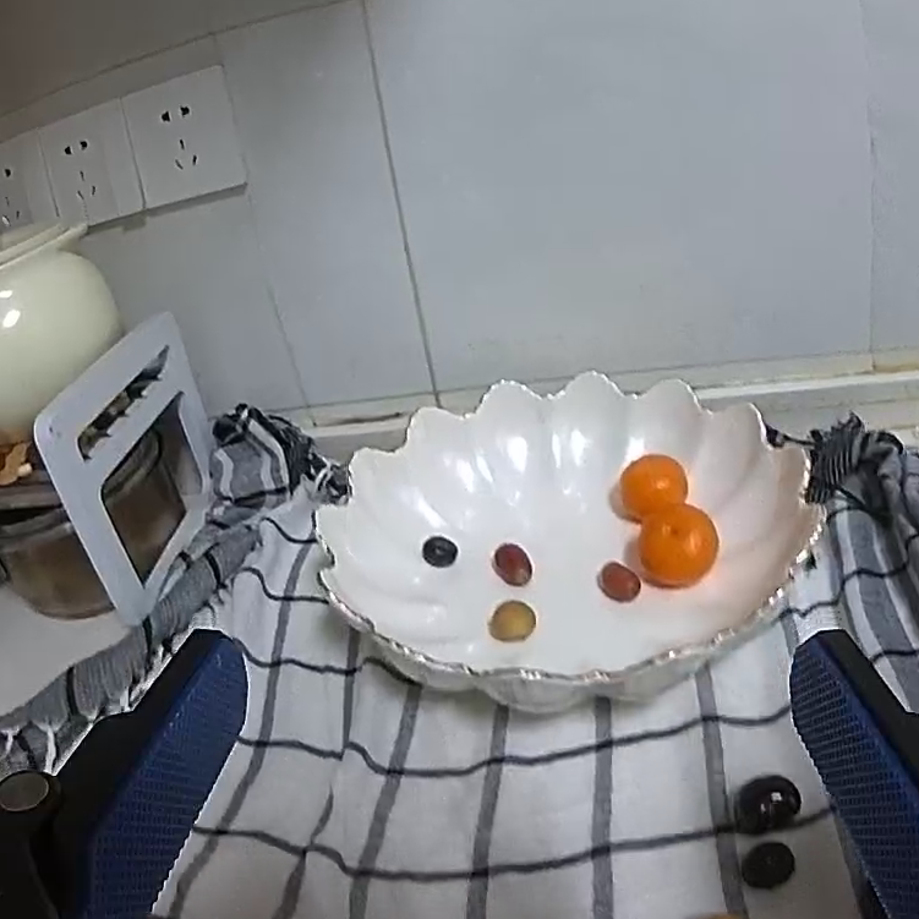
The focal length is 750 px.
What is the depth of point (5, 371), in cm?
39.4
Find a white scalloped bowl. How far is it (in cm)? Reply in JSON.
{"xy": [529, 469], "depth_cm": 52.0}
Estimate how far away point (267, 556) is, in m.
0.483
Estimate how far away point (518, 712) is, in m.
0.362
